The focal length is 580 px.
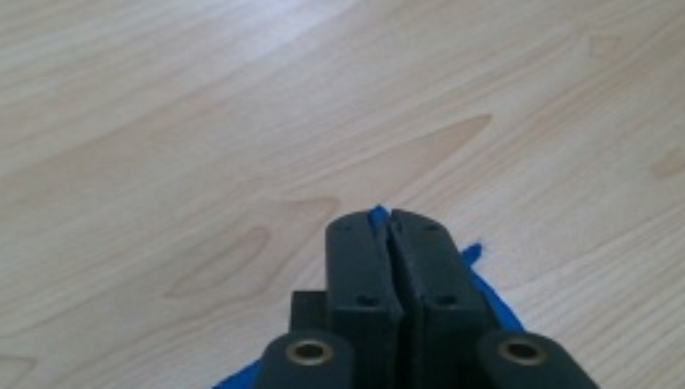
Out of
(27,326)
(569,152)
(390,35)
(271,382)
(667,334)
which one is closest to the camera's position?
(271,382)

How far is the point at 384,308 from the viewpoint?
0.082 m

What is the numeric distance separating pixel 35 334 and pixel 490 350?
5.11 inches

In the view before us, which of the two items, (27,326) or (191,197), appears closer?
(27,326)

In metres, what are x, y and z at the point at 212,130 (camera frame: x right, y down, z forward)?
(-0.045, -0.022, 0.200)

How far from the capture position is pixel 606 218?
7.84 inches

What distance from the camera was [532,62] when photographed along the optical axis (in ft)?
0.792

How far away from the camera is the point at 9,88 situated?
0.199 m

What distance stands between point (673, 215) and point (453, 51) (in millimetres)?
103

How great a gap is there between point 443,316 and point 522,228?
120 mm

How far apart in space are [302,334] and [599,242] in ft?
0.483

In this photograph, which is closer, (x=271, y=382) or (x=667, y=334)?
(x=271, y=382)

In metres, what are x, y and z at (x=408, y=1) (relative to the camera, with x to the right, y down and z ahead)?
(0.028, -0.083, 0.254)

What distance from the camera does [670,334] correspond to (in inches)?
6.94

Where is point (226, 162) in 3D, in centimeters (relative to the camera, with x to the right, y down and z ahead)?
(-3.9, -1.0, 19.3)

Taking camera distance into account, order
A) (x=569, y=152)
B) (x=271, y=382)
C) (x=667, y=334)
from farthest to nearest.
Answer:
(x=569, y=152), (x=667, y=334), (x=271, y=382)

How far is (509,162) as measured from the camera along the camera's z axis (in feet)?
0.683

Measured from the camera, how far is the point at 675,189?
21.1 cm

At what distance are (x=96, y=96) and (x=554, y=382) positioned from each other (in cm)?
18.4

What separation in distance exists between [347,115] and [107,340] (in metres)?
0.112

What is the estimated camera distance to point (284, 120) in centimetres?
20.7

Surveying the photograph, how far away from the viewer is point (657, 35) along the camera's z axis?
26.3 cm

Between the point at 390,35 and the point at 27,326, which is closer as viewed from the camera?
the point at 27,326
